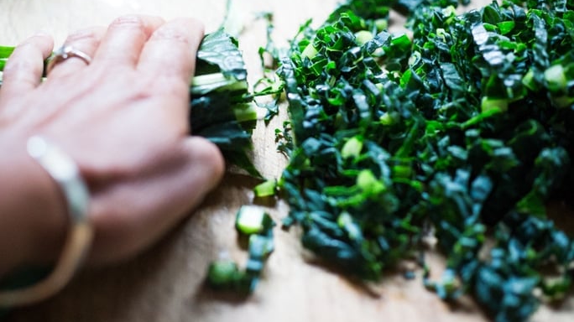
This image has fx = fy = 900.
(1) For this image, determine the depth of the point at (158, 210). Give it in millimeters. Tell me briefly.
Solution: About 362 millimetres.
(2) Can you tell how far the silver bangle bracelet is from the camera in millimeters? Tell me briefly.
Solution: It's about 340 millimetres away.
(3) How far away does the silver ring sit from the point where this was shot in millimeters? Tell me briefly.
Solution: Roughly 418 millimetres.
